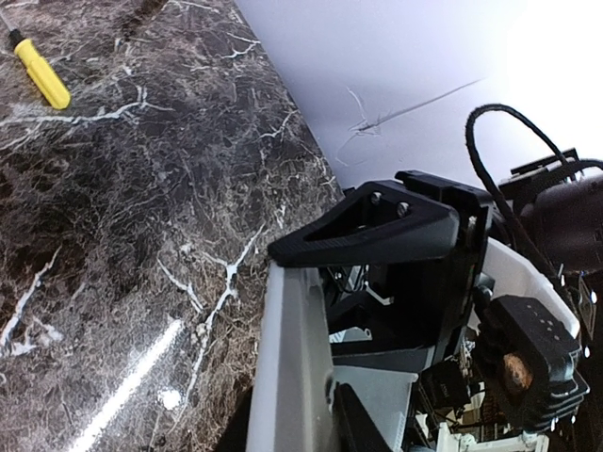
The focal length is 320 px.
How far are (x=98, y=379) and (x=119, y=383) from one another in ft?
0.06

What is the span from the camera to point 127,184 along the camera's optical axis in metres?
0.28

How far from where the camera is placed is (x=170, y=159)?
337 mm

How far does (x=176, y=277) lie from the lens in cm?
30.3

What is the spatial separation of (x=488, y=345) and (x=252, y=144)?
0.43m

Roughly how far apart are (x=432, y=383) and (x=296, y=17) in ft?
11.98

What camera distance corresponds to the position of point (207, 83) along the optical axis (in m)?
0.43

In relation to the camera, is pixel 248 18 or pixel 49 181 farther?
pixel 248 18

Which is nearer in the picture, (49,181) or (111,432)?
(111,432)

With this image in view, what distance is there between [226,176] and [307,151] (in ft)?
0.88

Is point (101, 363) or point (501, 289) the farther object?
point (101, 363)

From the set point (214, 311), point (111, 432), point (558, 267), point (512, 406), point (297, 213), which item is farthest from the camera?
point (297, 213)

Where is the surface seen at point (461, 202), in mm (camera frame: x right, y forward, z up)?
(81, 142, 12)

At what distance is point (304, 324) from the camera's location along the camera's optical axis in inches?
3.78

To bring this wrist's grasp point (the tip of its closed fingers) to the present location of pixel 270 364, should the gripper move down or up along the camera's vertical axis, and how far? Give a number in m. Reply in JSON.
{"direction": "up", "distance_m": 0.019}

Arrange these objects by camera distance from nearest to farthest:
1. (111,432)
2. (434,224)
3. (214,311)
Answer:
(434,224)
(111,432)
(214,311)

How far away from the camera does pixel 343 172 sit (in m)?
0.78

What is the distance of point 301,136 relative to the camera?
633 millimetres

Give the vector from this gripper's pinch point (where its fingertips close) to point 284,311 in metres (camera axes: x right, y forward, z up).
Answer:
(-0.005, 0.008, 0.028)

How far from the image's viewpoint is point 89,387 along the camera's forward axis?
0.20 metres

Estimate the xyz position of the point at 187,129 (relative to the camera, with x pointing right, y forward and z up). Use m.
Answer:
(-0.131, 0.370, 0.120)

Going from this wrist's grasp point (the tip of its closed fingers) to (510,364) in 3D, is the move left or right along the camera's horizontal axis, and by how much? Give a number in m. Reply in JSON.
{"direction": "right", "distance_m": 0.078}

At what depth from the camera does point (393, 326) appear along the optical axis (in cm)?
16.8

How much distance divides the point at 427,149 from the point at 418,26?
0.28m

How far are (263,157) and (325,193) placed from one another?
19.3 cm

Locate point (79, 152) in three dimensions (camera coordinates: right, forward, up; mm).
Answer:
(-194, 243, 68)

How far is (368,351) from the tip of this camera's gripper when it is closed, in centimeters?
6.6
